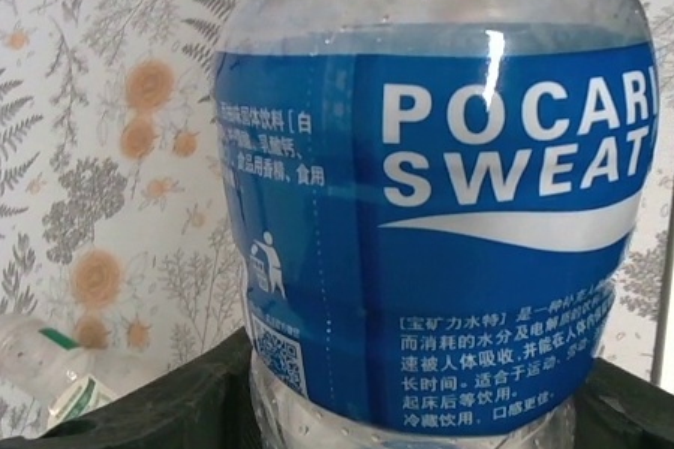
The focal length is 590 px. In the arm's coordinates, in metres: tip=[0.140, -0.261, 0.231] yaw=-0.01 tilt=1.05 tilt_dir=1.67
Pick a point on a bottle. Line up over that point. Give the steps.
Bottle: at (438, 184)
Spot straight below the gripper: (406, 319)
Error right in the image ≈ 0.022 m
Error up in the image ≈ 0.010 m
Image right, in the arm's axes = (cos(yaw), sin(yaw)) = (cos(-0.01), sin(-0.01)) = (1.000, -0.010)
Image up, in the arm's axes = (-sin(yaw), cos(yaw)) = (0.010, 1.000)
Move = error right × image right + error up × image up = 0.022 × (1.000, -0.010) + 0.010 × (0.010, 1.000) = (0.022, 0.010) m
New position = tip + move = (0.140, -0.261) + (0.022, 0.010) = (0.162, -0.251) m
Length of the move = √(0.022² + 0.010²) = 0.024 m
Lined up to begin with (within 0.02 m)? 0.024 ≥ 0.02, so no
